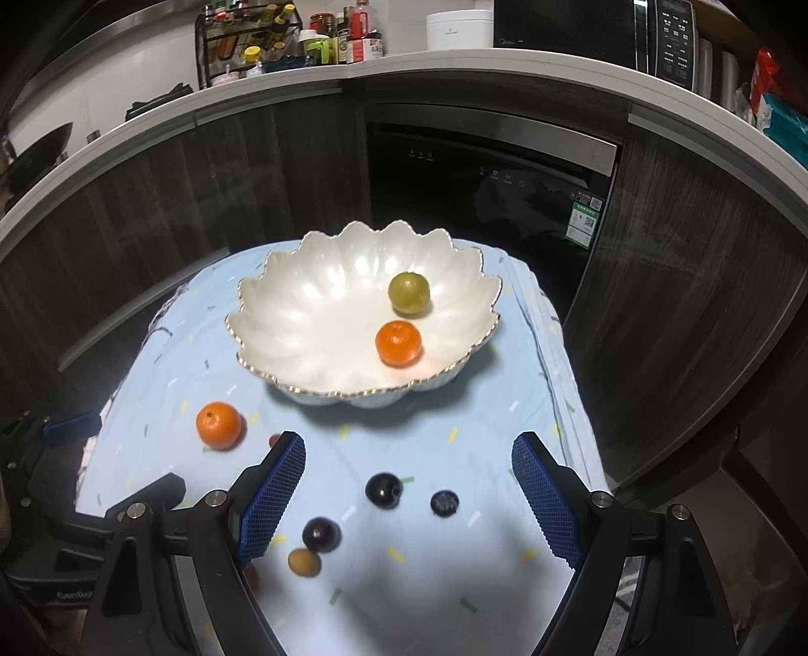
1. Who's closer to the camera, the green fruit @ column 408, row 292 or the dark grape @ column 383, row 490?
The nearer one is the dark grape.
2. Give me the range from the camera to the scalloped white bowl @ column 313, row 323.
Estimated at 14.1 inches.
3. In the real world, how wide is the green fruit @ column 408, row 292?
Looks like 1.8 inches.
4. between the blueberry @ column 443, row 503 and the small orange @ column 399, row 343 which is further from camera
I think the small orange.
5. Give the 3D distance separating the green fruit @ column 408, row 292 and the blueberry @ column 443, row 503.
Around 8.5 inches.
